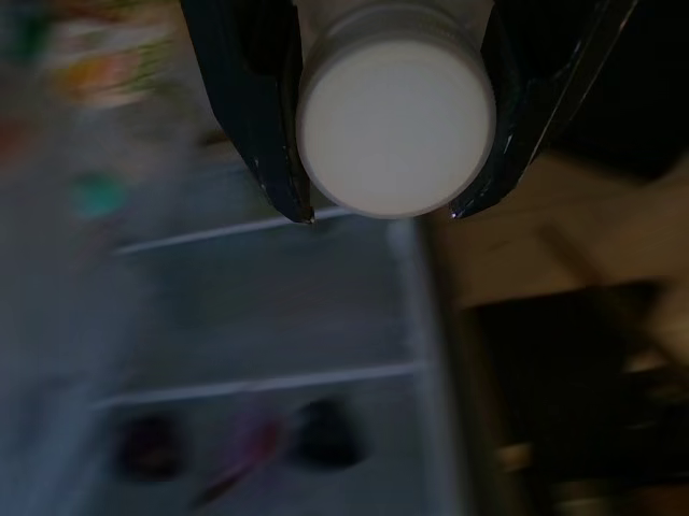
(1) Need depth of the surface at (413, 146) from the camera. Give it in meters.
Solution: 0.076
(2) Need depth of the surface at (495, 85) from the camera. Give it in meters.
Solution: 0.076
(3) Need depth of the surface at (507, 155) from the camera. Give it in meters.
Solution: 0.080
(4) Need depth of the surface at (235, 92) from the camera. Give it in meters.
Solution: 0.069
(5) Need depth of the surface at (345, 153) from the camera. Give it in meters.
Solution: 0.078
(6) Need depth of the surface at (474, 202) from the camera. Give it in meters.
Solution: 0.090
